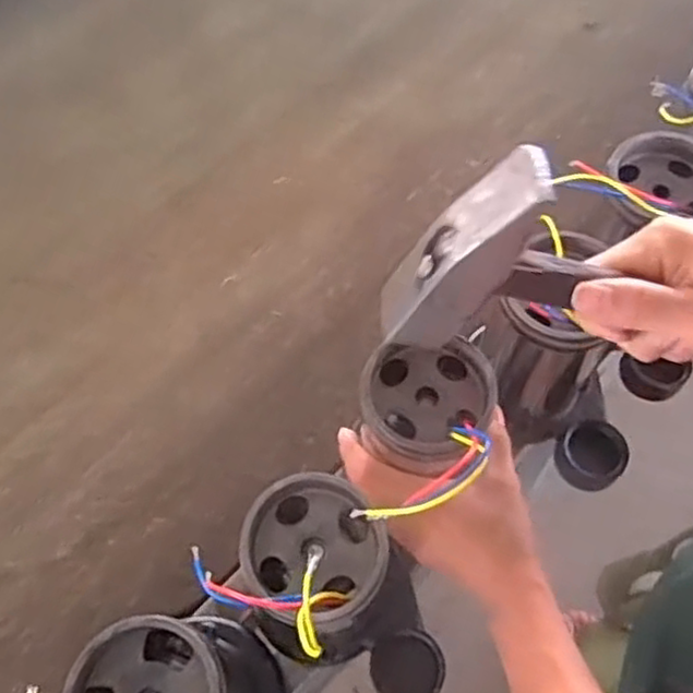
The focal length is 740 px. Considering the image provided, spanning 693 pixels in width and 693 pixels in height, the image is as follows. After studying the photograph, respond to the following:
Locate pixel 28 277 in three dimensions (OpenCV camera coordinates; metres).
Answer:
(-0.349, -0.077, 0.790)

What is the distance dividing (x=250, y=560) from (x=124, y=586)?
249mm

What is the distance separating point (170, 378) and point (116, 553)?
0.559 ft

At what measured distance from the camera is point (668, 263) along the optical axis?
0.357 metres

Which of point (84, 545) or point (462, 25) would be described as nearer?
point (84, 545)

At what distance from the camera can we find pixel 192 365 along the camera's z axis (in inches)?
28.56

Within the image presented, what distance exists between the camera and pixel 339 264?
0.790 m

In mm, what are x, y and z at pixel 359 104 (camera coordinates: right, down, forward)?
(15, -305, 906)

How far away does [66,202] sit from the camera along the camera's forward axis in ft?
2.705

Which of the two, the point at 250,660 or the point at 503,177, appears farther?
the point at 250,660

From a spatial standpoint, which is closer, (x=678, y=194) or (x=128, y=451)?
(x=678, y=194)

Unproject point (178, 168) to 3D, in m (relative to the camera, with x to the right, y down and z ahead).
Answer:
(-0.197, -0.210, 0.841)

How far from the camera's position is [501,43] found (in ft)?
3.034

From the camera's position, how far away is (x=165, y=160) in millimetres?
844

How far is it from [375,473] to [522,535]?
10.6cm

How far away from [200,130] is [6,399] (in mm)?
381

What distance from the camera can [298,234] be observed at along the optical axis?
812 millimetres

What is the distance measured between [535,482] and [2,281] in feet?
3.259

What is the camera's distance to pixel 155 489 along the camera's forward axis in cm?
66.6

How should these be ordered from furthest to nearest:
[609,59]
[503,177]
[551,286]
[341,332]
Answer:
[609,59] → [341,332] → [551,286] → [503,177]

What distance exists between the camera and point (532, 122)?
0.867 meters

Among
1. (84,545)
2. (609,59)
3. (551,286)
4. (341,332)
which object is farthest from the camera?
(609,59)

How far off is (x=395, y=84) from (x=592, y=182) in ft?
1.390
